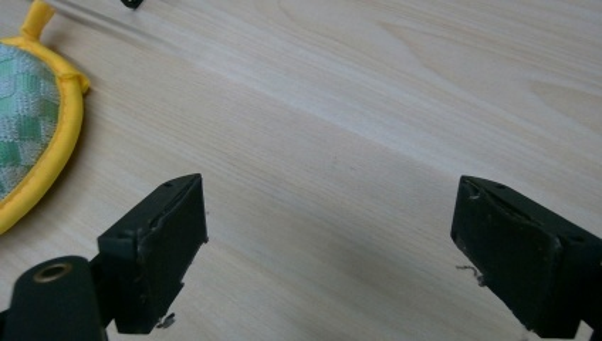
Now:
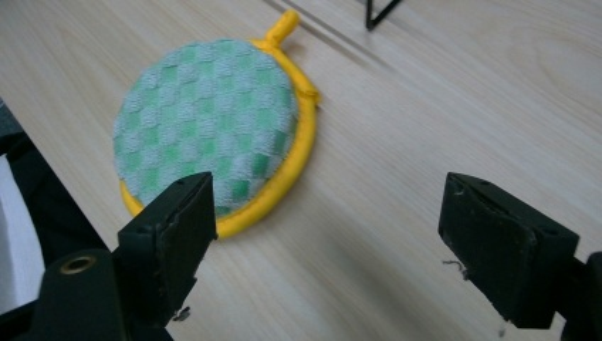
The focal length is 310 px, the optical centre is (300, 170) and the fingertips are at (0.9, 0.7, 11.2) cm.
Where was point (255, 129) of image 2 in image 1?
out of view
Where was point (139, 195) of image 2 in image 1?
out of view
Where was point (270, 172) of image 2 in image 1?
[27, 159]
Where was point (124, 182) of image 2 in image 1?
out of view
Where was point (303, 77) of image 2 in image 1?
[66, 63]
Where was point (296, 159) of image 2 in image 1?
[61, 143]
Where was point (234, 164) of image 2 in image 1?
out of view
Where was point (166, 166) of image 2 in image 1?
out of view
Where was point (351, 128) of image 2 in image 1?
[125, 101]
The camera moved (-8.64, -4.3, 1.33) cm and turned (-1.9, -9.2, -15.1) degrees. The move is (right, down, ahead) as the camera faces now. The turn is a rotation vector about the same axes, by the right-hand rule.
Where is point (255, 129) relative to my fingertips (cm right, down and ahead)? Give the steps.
Same point in image 1: out of view, so can't triangulate
Depth: about 15.3 cm
Right of the camera = (x - centre x) * depth / focal length = (255 - 300) * 15.3 / 310 = -2.2 cm
Down from the camera = (y - centre y) * depth / focal length = (129 - 170) * 15.3 / 310 = -2.0 cm
Offset = (right, down, depth) - fingertips = (-2.2, -2.0, 15.3) - (0.9, 0.7, 11.2) = (-3.1, -2.7, 4.1) cm
Between the fingers? no
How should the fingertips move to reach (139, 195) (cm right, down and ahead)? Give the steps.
Same point in image 1: out of view, so can't triangulate
Depth: about 16.1 cm
Right of the camera = (x - centre x) * depth / focal length = (139 - 300) * 16.1 / 310 = -8.4 cm
Down from the camera = (y - centre y) * depth / focal length = (195 - 170) * 16.1 / 310 = 1.3 cm
Offset = (right, down, depth) - fingertips = (-8.4, 1.3, 16.1) - (0.9, 0.7, 11.2) = (-9.3, 0.6, 4.9) cm
Between the fingers? no
